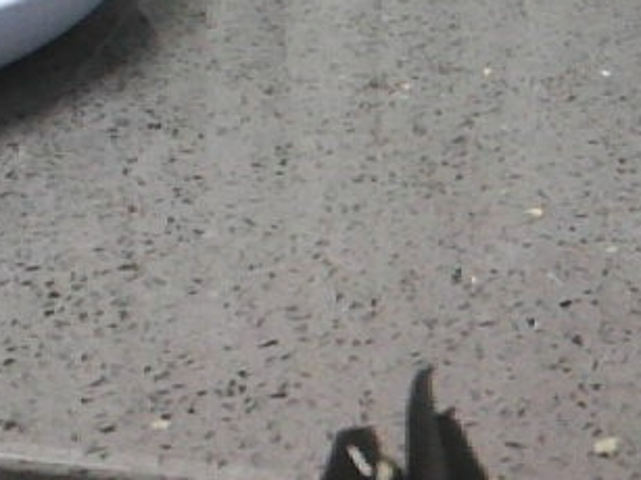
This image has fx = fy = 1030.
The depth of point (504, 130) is 0.269 metres.
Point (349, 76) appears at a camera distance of 0.294 metres.
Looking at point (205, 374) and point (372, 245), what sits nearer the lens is point (205, 374).
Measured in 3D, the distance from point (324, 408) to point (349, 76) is 0.131 metres.
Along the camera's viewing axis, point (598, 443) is 0.181 metres out.
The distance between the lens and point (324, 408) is 0.189 metres.
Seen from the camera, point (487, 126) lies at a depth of 0.271 metres.
